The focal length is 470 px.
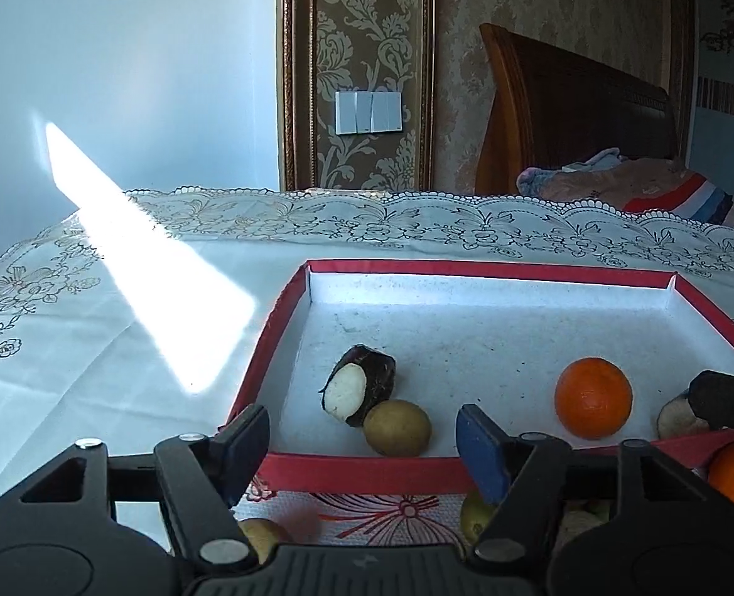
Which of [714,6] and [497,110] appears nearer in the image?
[497,110]

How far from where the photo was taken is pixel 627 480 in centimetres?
7.3

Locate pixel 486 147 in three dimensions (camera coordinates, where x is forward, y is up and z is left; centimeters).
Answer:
(123.6, 41.8, -33.4)

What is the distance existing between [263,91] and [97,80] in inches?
12.21

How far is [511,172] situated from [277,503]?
118.3 centimetres

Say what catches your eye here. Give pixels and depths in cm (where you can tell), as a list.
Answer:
- dark wooden headboard (569, 116): 132.9 cm
- pale wall (73, 41): 59.4 cm
- tray (715, 323): 28.6 cm
- gilt-framed damask wallpaper panel (359, 9): 83.3 cm
- lace-edged tablecloth (23, 323)
- white switch plate (368, 113): 93.8 cm

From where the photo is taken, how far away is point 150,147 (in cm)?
75.8

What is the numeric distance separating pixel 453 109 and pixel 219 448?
47.71 inches

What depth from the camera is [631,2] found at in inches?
64.98

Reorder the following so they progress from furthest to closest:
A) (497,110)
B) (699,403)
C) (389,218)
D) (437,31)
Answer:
1. (497,110)
2. (437,31)
3. (389,218)
4. (699,403)

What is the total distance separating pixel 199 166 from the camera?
0.819m

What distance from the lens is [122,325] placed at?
0.317 m

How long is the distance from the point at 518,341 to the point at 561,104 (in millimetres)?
1275

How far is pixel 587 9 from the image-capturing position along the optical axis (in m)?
1.433

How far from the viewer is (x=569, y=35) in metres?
1.402

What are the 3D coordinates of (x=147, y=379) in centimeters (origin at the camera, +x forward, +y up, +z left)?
(26.2, -5.0, 13.4)

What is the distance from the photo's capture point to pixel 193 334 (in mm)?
311

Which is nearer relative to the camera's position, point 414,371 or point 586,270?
point 414,371
